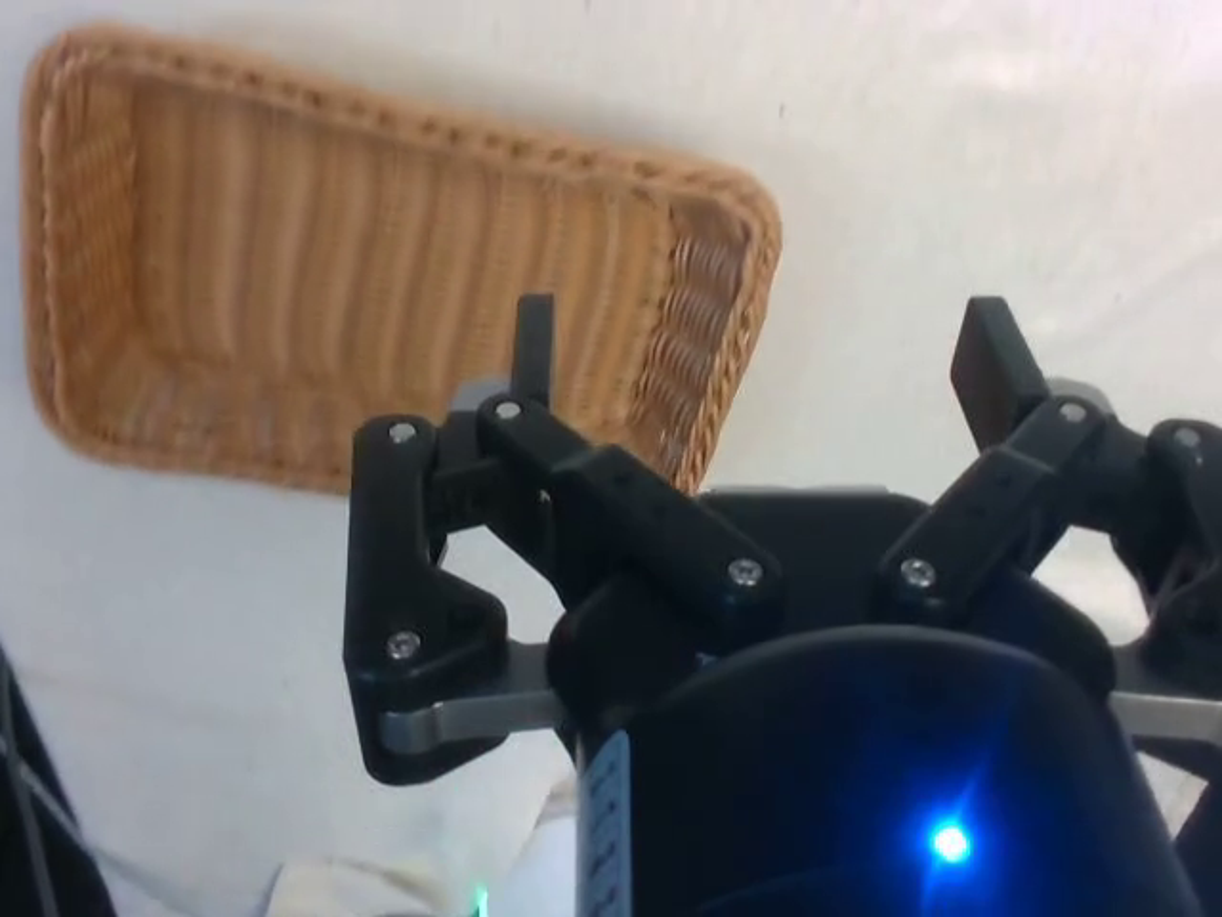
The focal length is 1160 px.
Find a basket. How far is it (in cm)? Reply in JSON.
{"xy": [365, 287], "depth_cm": 53.6}
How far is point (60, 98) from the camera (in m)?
0.42
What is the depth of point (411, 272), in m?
0.53
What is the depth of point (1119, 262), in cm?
57.1
